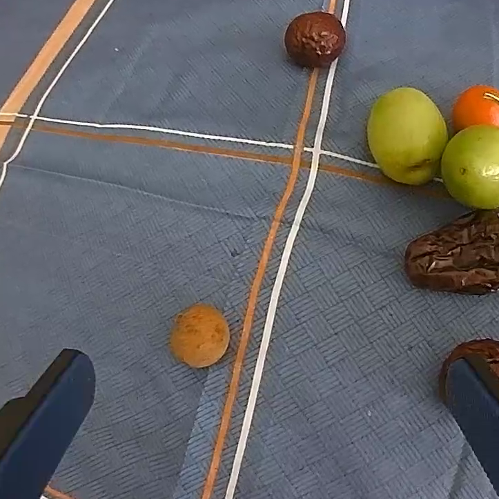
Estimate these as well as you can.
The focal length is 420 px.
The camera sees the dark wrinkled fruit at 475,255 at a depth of 15 cm.
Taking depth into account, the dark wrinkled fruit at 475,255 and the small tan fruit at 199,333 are 12 cm apart.
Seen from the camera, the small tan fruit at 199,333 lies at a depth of 17 cm.
